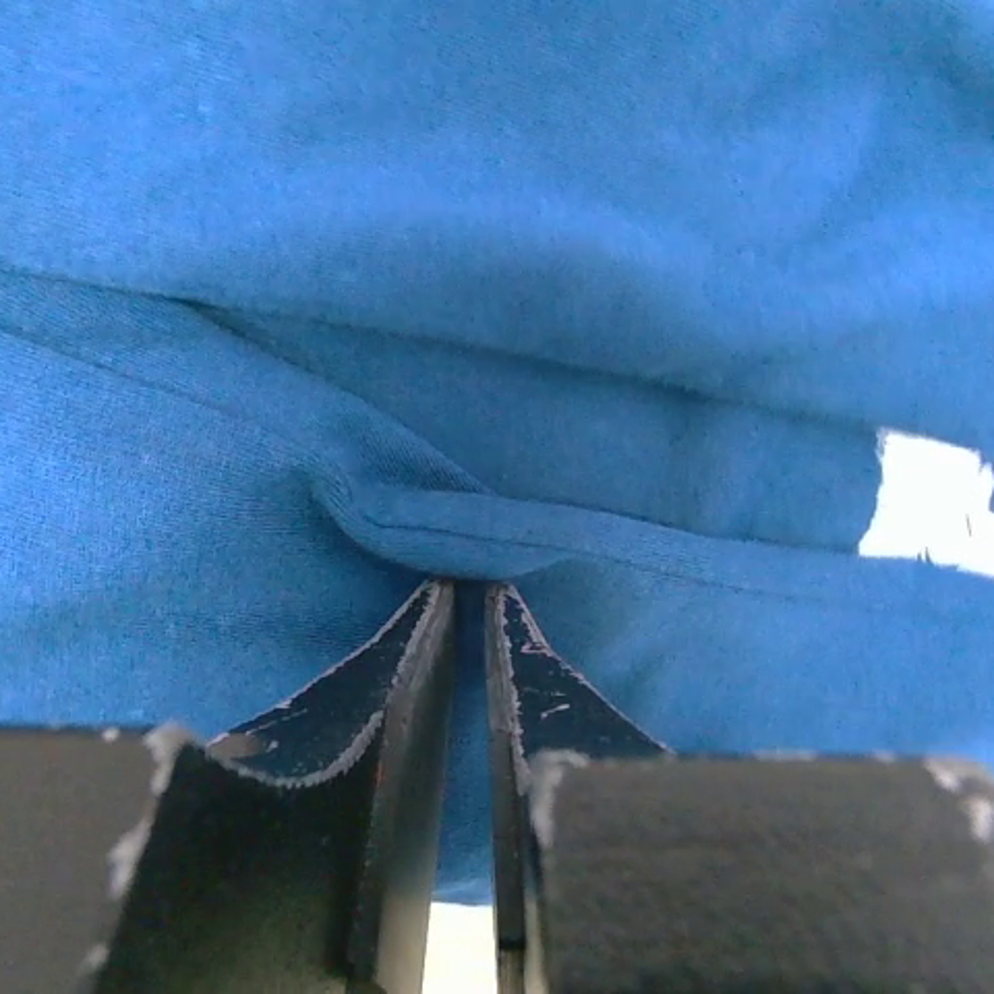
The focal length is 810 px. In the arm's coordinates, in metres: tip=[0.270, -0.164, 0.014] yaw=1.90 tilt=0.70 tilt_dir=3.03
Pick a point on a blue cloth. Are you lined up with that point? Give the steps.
Blue cloth: at (462, 531)
Going straight down, the gripper lands at: (468, 598)
Gap right in the image ≈ -0.002 m
Gap up in the image ≈ 0.015 m
Image right, in the arm's axes = (cos(yaw), sin(yaw)) = (cos(1.90), sin(1.90)) = (-0.323, 0.946)
Image up, in the arm's axes = (-sin(yaw), cos(yaw)) = (-0.946, -0.323)
Move = gap right * image right + gap up * image up = -0.002 * (-0.323, 0.946) + 0.015 * (-0.946, -0.323) = (-0.014, -0.007) m
New position = tip + move = (0.270, -0.164) + (-0.014, -0.007) = (0.256, -0.171) m
Distance to move = sqrt((-0.014)^2 + (-0.007)^2) = 0.016 m
Lined up (within 0.02 m)? 0.016 < 0.02, so yes
